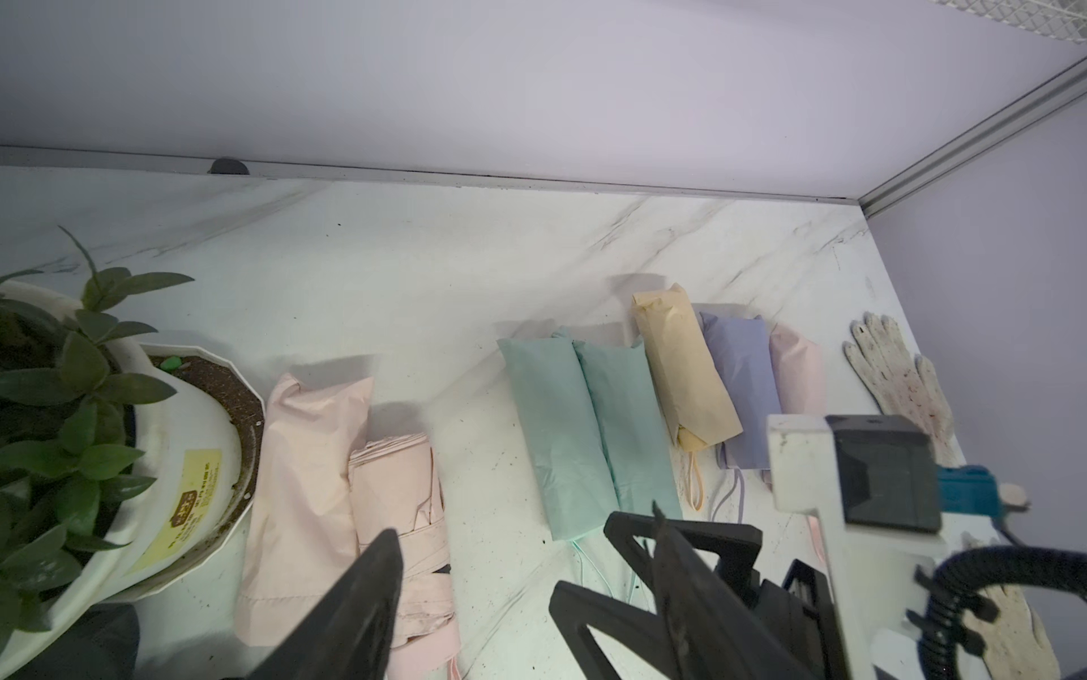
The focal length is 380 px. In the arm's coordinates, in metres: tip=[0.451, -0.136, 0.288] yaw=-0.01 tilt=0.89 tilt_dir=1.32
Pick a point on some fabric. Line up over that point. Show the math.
Fabric: at (613, 366)
Where the gripper would land: (449, 515)
Gap right in the image ~ 0.143 m
Gap up in the image ~ 0.124 m
Image right, in the arm's axes = (cos(yaw), sin(yaw)) = (cos(-0.01), sin(-0.01)) = (1.000, -0.010)
Image up, in the arm's axes = (-sin(yaw), cos(yaw)) = (0.010, 1.000)
Move = gap right * image right + gap up * image up = 0.143 * (1.000, -0.010) + 0.124 * (0.010, 1.000) = (0.144, 0.123) m
Target = tip + move = (0.451, -0.136) + (0.144, 0.123) = (0.595, -0.013) m
Length of the move = sqrt(0.144**2 + 0.123**2) = 0.189 m
Lined up before moving (within 0.02 m)? 0.189 >= 0.02, so no
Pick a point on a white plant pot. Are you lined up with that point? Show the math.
White plant pot: at (187, 435)
Where the gripper would land: (449, 515)
Gap right in the image ~ -0.159 m
Gap up in the image ~ 0.043 m
Image right, in the arm's axes = (cos(yaw), sin(yaw)) = (cos(-0.01), sin(-0.01)) = (1.000, -0.010)
Image up, in the arm's axes = (-sin(yaw), cos(yaw)) = (0.010, 1.000)
Move = gap right * image right + gap up * image up = -0.159 * (1.000, -0.010) + 0.043 * (0.010, 1.000) = (-0.159, 0.045) m
Target = tip + move = (0.451, -0.136) + (-0.159, 0.045) = (0.292, -0.091) m
Length of the move = sqrt((-0.159)**2 + 0.045**2) = 0.165 m
Lined up (within 0.02 m)? 0.165 >= 0.02, so no
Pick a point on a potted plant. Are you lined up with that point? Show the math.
Potted plant: at (119, 445)
Where the gripper would land: (449, 515)
Gap right in the image ~ -0.140 m
Gap up in the image ~ 0.030 m
Image right, in the arm's axes = (cos(yaw), sin(yaw)) = (cos(-0.01), sin(-0.01)) = (1.000, -0.010)
Image up, in the arm's axes = (-sin(yaw), cos(yaw)) = (0.010, 1.000)
Move = gap right * image right + gap up * image up = -0.140 * (1.000, -0.010) + 0.030 * (0.010, 1.000) = (-0.140, 0.031) m
Target = tip + move = (0.451, -0.136) + (-0.140, 0.031) = (0.311, -0.105) m
Length of the move = sqrt((-0.140)**2 + 0.031**2) = 0.143 m
Lined up (within 0.02 m)? 0.143 >= 0.02, so no
